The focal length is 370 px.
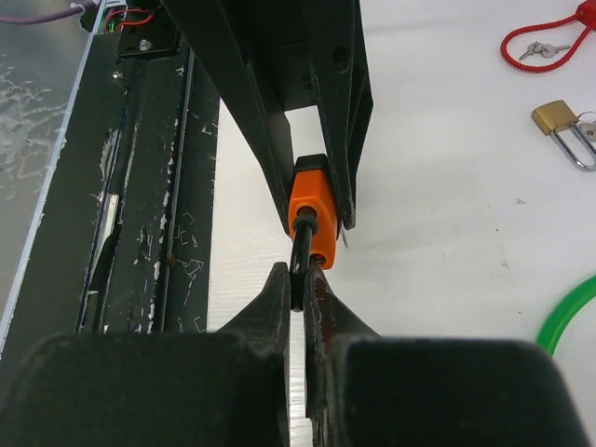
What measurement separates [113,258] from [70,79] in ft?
0.81

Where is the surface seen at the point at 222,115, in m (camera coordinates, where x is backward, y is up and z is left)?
(-0.378, 0.116, 0.082)

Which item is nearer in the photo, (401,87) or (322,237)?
(322,237)

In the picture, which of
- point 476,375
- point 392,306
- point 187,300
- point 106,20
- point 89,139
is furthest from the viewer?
point 106,20

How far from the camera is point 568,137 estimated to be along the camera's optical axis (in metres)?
0.33

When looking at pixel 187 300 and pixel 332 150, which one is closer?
pixel 332 150

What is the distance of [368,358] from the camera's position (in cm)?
3.3

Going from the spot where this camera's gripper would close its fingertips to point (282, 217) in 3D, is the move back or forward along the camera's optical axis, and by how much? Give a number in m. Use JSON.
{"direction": "forward", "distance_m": 0.033}

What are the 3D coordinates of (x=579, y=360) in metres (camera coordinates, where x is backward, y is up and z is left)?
(-0.250, -0.092, -0.193)

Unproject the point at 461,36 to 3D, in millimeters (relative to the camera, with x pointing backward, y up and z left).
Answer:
(-400, 212, -178)

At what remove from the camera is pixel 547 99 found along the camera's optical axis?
35.2 centimetres

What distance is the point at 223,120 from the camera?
37.5 cm

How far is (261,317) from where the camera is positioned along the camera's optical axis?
0.09 m

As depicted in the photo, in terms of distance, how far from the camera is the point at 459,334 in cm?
26.4

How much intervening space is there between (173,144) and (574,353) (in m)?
0.38

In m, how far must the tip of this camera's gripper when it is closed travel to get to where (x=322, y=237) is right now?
0.02

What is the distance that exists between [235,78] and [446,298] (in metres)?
0.22

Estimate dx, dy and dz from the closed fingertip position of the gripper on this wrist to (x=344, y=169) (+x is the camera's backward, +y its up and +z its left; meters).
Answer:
(-0.021, 0.045, -0.021)

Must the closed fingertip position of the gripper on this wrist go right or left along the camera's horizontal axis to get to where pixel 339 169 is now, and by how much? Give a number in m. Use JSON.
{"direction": "right", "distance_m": 0.018}

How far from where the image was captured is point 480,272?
28.3 centimetres

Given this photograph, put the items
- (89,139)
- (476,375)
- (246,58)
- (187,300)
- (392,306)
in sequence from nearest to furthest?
1. (476,375)
2. (246,58)
3. (392,306)
4. (187,300)
5. (89,139)

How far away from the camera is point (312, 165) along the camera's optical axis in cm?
17.7

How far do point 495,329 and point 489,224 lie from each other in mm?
86

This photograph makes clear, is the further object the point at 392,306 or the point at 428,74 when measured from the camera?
the point at 428,74

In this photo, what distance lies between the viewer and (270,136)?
16.6cm

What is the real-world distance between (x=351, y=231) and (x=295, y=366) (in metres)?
0.21

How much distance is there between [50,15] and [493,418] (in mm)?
631
